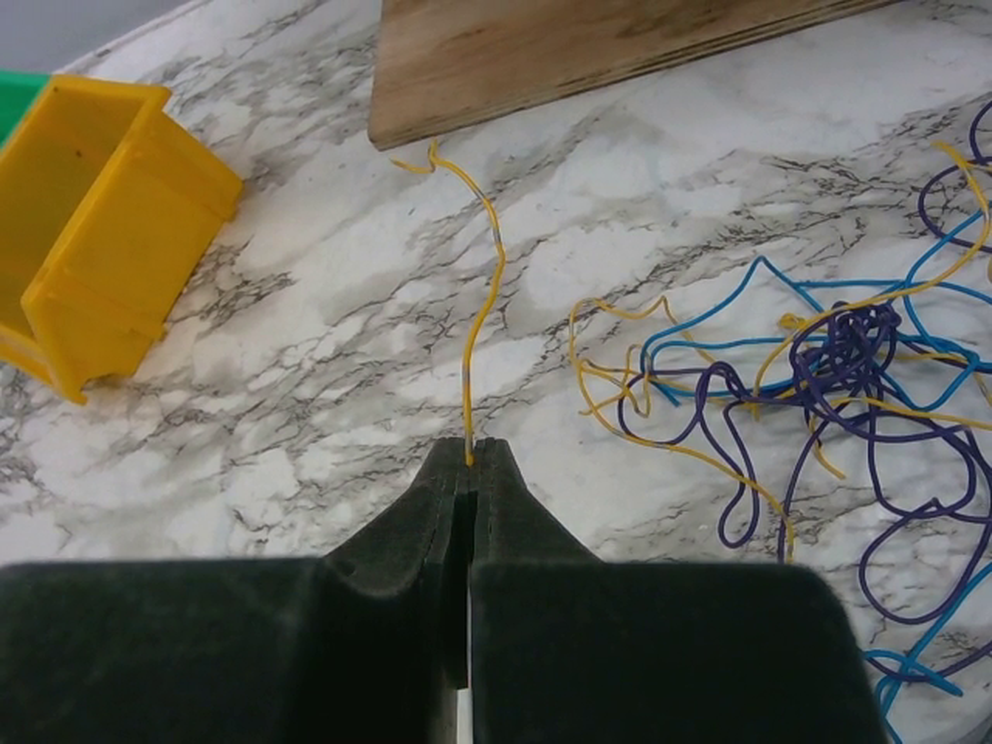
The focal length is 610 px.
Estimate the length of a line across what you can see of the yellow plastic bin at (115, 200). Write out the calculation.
Real size ≈ 18.8 cm
Opposite edges: (11, 361), (169, 93)
Apparent size = sqrt((169 - 11)^2 + (361 - 93)^2) = 311 px
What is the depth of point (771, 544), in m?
0.217
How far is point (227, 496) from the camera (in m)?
0.313
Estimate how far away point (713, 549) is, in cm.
22.3
